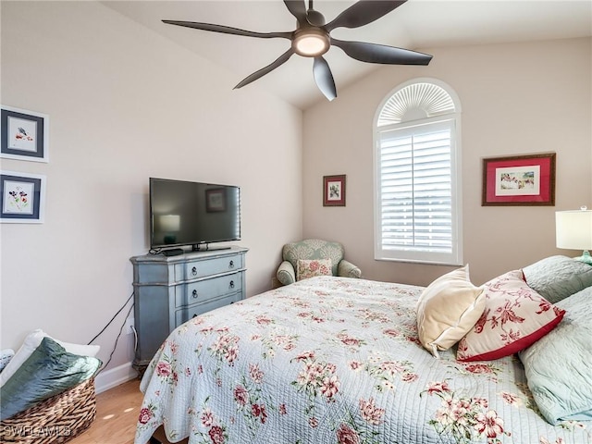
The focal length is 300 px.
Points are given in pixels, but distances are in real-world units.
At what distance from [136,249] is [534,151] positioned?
375 cm

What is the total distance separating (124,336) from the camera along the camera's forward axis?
7.89 ft

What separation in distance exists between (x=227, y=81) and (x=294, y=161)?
4.68 feet

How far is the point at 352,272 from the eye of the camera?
3.62 metres

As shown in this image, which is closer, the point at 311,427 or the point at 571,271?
the point at 311,427

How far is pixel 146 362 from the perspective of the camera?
235 centimetres

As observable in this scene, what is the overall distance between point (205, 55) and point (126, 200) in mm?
1634

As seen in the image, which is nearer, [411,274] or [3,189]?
[3,189]

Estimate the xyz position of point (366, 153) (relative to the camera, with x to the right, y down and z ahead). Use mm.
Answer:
(904, -881, 3865)

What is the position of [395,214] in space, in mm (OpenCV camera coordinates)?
(1221, -97, 3715)

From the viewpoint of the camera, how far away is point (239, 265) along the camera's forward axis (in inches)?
115

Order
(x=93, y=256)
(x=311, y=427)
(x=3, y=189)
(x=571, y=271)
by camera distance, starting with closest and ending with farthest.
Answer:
(x=311, y=427)
(x=571, y=271)
(x=3, y=189)
(x=93, y=256)

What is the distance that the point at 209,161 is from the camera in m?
3.08

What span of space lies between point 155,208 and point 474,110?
3.27 meters

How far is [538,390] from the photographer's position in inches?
35.2

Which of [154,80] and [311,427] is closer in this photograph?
[311,427]

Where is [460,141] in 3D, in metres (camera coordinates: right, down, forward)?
(1.77, -0.87, 3.26)

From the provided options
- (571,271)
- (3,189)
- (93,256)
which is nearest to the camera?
(571,271)

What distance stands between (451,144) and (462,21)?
115cm

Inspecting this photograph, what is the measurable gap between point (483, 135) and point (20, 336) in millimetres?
4201

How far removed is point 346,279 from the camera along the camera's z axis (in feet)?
8.69

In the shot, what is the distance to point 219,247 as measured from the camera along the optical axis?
317 centimetres

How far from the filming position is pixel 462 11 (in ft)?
8.45
